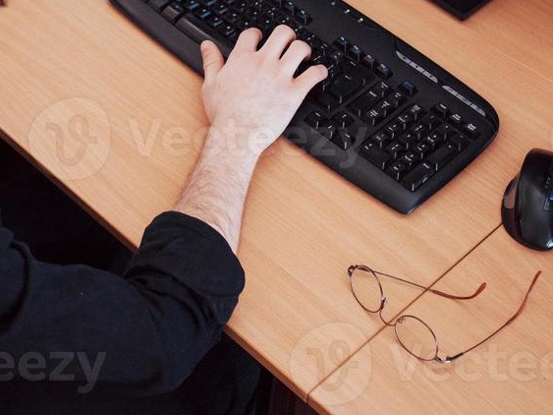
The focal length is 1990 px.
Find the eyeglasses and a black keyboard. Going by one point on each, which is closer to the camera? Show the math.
Eyeglasses: at (415, 325), depth: about 188.4 cm
Black keyboard: at (360, 59), depth: about 209.4 cm
Depths: 188.4 < 209.4
Closer: eyeglasses
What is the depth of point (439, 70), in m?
2.085
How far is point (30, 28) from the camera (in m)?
2.178
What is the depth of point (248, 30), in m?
2.108
